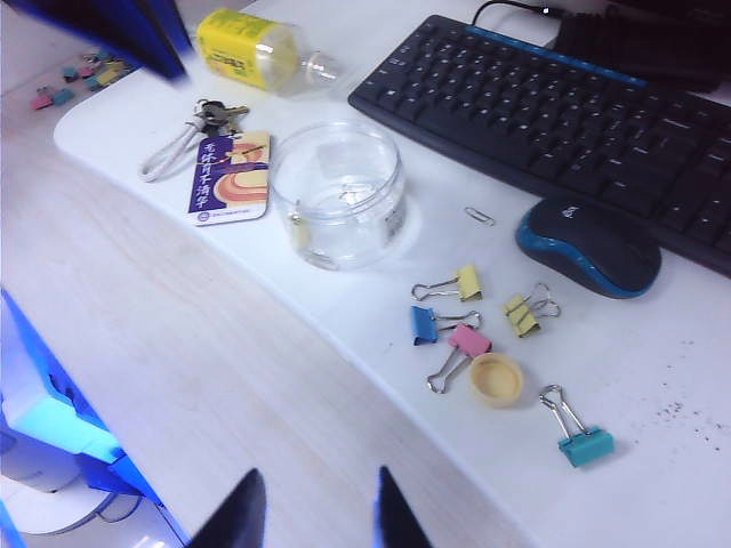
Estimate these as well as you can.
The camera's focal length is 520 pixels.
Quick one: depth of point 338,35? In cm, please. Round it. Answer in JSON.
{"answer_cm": 60}
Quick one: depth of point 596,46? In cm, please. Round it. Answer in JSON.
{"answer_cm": 48}
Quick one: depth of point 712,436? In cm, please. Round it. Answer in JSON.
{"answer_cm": 30}
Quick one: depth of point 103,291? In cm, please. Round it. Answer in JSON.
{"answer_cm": 49}
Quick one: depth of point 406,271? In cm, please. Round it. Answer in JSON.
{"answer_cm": 39}
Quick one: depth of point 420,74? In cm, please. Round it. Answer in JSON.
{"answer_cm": 49}
